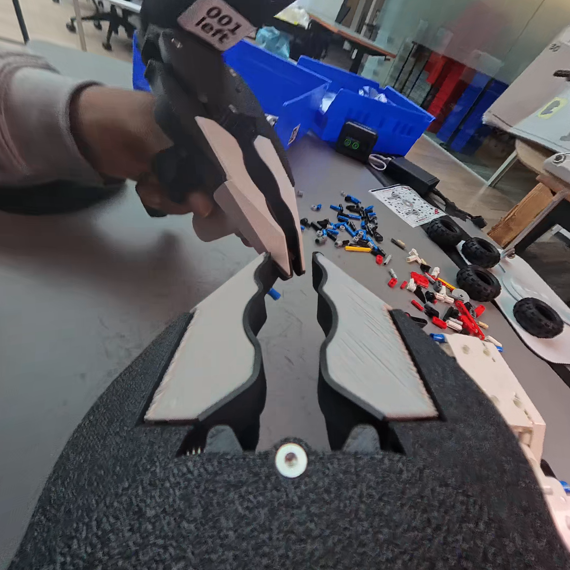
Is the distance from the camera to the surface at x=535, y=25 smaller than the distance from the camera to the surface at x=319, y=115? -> no
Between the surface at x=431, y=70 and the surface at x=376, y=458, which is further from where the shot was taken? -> the surface at x=431, y=70
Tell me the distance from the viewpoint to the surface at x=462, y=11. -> 143.8in
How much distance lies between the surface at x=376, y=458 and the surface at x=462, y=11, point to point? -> 226.7in
